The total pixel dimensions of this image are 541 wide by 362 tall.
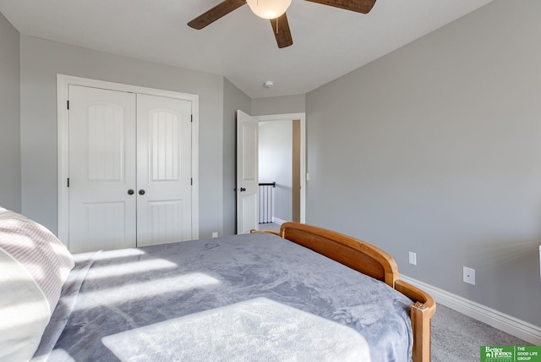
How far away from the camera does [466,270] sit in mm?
1968

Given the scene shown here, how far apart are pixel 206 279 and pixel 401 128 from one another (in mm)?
2348

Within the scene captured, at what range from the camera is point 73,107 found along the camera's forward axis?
2445 mm

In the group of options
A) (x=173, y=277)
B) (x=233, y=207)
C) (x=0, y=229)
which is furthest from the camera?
(x=233, y=207)

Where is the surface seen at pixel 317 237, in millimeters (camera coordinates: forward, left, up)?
(1514, -291, -349)

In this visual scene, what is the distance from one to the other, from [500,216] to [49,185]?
3865mm

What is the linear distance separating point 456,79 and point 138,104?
10.2 feet

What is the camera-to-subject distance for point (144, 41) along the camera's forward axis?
2.37m

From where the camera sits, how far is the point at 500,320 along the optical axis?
176 centimetres

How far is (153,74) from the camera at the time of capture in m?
2.81

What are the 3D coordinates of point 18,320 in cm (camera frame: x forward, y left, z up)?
(57, 59, -33)

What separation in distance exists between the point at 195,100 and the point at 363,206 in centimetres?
241

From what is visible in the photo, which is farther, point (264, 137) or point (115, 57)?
point (264, 137)

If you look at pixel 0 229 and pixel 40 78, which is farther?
pixel 40 78

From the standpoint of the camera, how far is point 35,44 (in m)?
2.29

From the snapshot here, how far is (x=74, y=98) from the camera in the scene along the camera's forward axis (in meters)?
2.45

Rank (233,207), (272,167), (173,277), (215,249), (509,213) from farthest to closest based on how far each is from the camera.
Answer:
(272,167) > (233,207) > (509,213) > (215,249) > (173,277)

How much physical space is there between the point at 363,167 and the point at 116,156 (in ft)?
9.12

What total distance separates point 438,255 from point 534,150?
1055 mm

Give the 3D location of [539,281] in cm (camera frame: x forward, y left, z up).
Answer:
(159, -176, -65)

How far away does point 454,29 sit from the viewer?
2.04 m

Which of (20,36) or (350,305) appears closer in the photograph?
(350,305)

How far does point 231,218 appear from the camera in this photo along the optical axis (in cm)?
343
